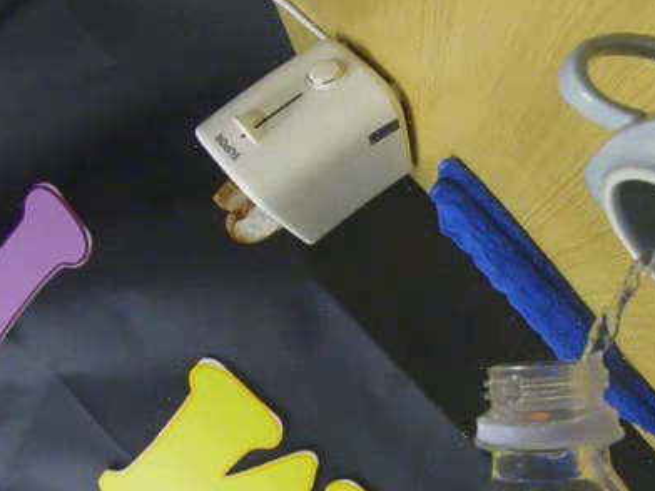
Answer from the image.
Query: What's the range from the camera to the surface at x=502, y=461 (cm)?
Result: 9.2 centimeters
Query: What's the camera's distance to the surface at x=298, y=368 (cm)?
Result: 62.2 centimeters
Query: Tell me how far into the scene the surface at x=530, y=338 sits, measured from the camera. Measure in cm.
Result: 59.2 centimeters
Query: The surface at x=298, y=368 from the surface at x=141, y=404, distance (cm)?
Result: 23.0 centimeters
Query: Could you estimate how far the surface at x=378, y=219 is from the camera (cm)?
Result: 63.8 centimeters
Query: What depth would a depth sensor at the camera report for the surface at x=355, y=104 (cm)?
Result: 41.6 centimeters
